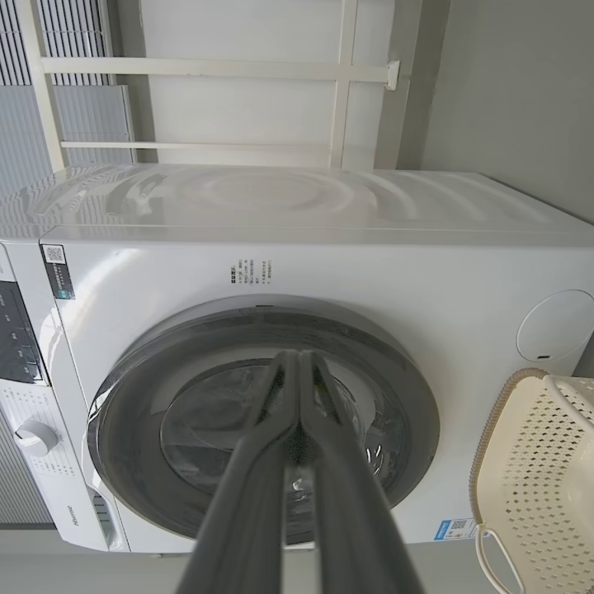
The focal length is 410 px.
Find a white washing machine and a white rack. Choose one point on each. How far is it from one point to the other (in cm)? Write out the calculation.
White washing machine: at (145, 275), depth ~ 42.9 cm
White rack: at (343, 73), depth ~ 100.5 cm
Difference in the image plane ~ 61.2 cm
Depth difference = 100.5 - 42.9 = 57.6 cm
Straight-line distance = sqrt(difference in the image plane**2 + depth difference**2) = sqrt(61.2**2 + 57.6**2) = 84.0 cm
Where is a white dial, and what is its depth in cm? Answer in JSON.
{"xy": [35, 436], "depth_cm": 52.9}
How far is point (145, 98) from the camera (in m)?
1.037
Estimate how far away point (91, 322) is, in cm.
45.5
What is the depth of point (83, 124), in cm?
103.6
